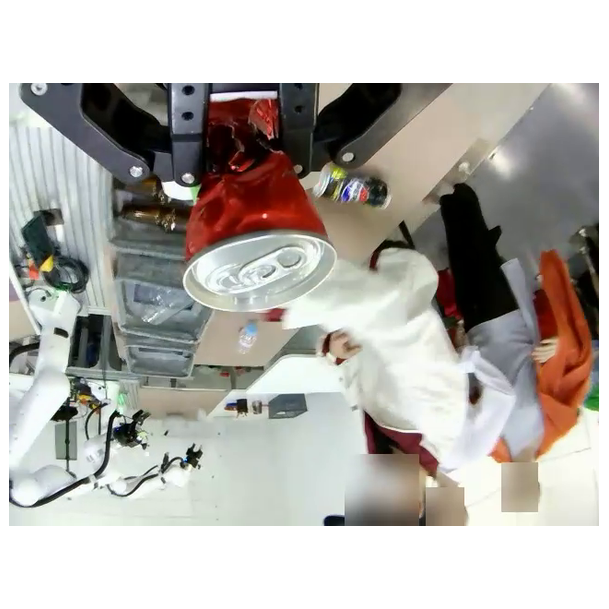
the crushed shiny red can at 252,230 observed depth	0.09 m
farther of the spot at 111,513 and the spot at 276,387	the spot at 111,513
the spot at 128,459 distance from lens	2.88 m
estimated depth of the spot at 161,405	2.24 m
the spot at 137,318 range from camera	0.81 m
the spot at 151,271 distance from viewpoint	0.59 m
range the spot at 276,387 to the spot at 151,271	1.28 m
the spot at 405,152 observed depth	0.52 m
